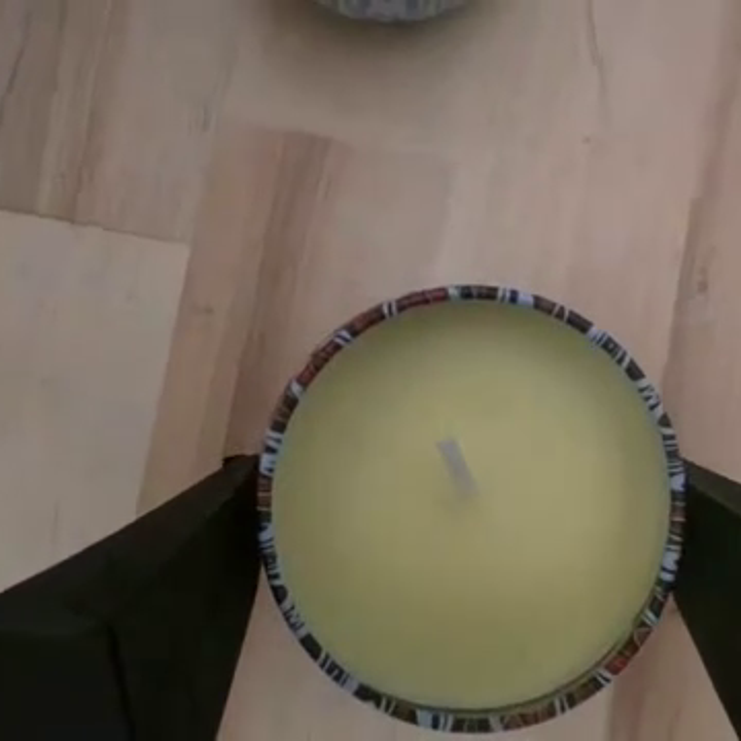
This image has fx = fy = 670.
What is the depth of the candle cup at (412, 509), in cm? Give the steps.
Actual span ≈ 5.8 cm
Edges: (258, 509), (682, 509)
Span in pixels = 682 - 258 = 424 px
Distance = focal length × actual span / span in pixels = 670 × 5.8 / 424 = 9.2 cm
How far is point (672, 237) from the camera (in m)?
0.131
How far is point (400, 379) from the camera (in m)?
0.094
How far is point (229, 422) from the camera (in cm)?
12.4
